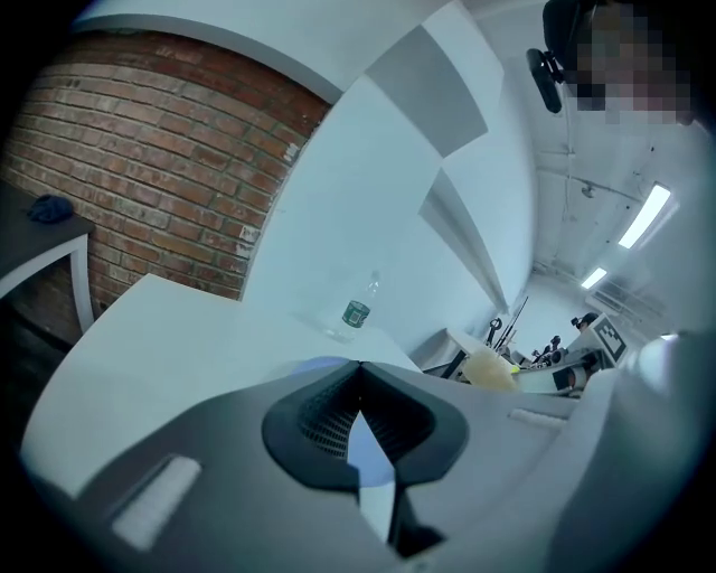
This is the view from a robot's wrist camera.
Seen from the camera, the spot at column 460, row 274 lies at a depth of 136 centimetres.
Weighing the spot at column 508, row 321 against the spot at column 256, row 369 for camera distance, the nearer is the spot at column 256, row 369.
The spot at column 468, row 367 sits 15 centimetres from the camera.
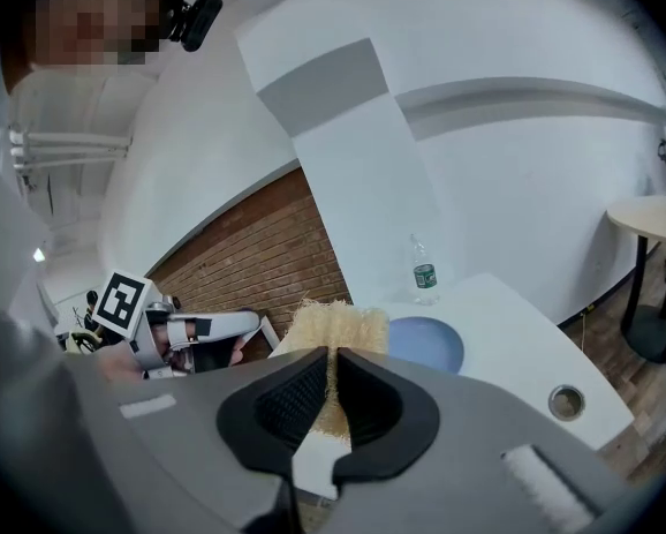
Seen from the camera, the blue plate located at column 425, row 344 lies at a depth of 37 centimetres.
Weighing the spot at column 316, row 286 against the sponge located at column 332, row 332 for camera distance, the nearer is the sponge located at column 332, row 332.
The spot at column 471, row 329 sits 34 centimetres from the camera.
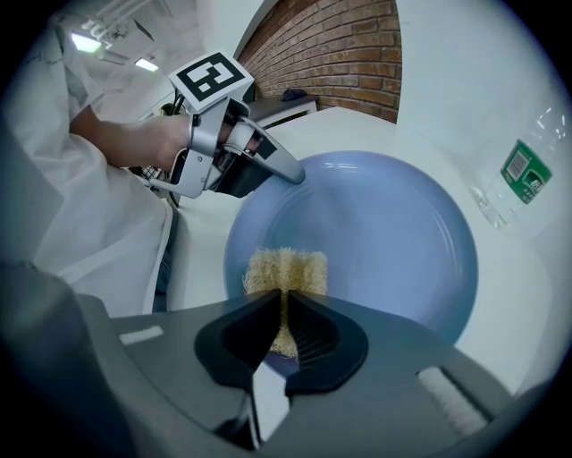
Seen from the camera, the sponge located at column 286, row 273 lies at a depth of 12 centimetres.
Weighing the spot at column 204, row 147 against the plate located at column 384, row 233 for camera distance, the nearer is the spot at column 204, row 147.
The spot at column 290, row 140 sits 31 centimetres from the camera.
